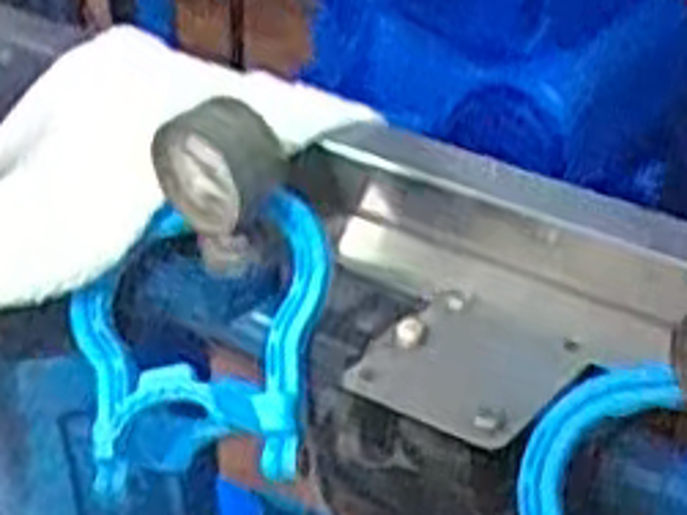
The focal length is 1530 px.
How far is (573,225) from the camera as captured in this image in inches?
24.94

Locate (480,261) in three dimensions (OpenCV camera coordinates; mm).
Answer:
(60, 2, 671)

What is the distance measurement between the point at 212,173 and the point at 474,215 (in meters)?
0.12

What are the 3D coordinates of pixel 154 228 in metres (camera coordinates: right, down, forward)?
(-0.081, -0.013, 0.672)

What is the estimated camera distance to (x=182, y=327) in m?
0.70

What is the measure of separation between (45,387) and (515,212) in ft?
0.78

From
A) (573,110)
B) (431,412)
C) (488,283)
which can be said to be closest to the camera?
(431,412)

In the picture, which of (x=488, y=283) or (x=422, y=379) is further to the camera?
(x=488, y=283)

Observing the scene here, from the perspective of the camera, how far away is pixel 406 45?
1.56m

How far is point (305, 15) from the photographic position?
1.63 metres

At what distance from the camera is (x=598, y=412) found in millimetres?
557

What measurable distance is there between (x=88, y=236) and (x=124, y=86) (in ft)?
0.35

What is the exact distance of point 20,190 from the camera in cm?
71.0

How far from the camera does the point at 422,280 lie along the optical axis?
654 millimetres

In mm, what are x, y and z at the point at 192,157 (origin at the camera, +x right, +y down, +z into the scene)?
(-61, -41, 636)

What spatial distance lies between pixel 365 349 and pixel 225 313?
8.8 cm

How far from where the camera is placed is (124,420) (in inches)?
25.63

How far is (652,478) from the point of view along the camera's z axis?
1.812ft

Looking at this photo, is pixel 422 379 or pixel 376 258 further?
pixel 376 258

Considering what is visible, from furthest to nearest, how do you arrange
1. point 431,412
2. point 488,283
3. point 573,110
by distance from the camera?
point 573,110, point 488,283, point 431,412

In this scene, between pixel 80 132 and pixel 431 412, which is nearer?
pixel 431 412

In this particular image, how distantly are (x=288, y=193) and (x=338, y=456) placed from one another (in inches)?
4.41

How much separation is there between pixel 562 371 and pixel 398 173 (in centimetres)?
14.2
